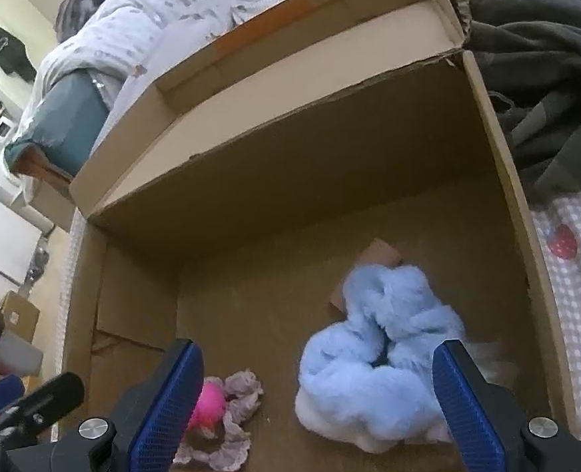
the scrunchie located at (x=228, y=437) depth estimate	248 mm
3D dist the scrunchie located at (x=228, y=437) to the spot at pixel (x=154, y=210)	162 mm
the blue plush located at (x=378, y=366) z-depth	192 mm
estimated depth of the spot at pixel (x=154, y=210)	276 mm
